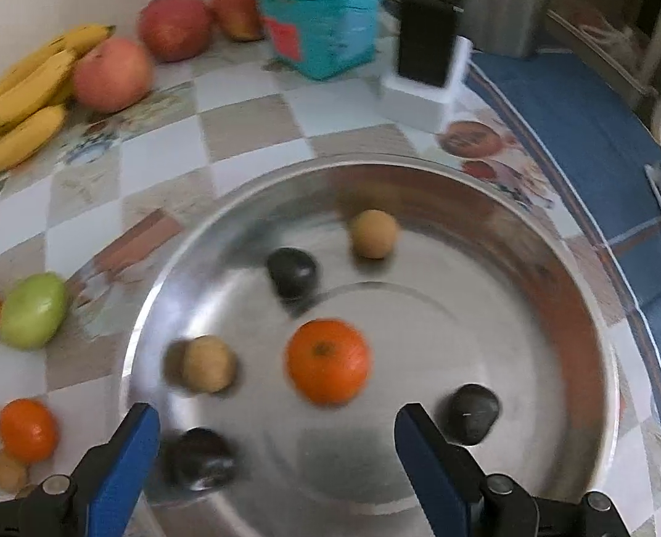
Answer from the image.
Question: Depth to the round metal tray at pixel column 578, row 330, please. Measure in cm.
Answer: 15.9 cm

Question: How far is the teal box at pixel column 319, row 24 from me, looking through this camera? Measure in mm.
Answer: 236 mm

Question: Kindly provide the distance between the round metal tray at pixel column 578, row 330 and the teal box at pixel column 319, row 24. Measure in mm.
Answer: 253 mm

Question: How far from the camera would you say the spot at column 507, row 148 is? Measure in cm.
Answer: 24.7 cm

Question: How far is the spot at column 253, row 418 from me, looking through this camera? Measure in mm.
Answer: 167 mm

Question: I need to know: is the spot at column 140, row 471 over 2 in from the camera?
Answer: Yes

